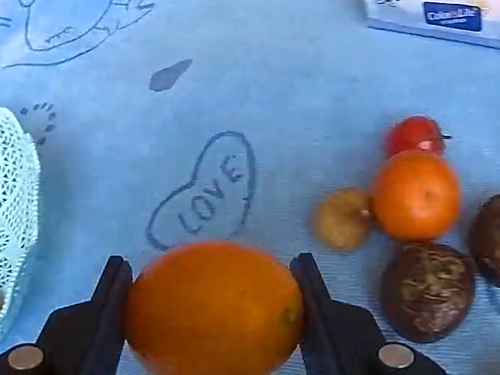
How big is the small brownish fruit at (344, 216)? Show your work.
Physical size ≈ 2.8 cm
Edges: (329, 247), (358, 189)
Size in the image = √((358 − 329)² + (247 − 189)²) = 65 px
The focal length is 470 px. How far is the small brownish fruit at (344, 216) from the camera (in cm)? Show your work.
Distance from the camera = focal length × physical size / size in the image = 470 × 2.8 / 65 = 20.2 cm
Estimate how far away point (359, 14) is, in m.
0.310
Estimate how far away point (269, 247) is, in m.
0.219
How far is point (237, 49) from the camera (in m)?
0.336
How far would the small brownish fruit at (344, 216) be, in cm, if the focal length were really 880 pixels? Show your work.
Distance from the camera = focal length × physical size / size in the image = 880 × 2.8 / 65 = 37.9 cm
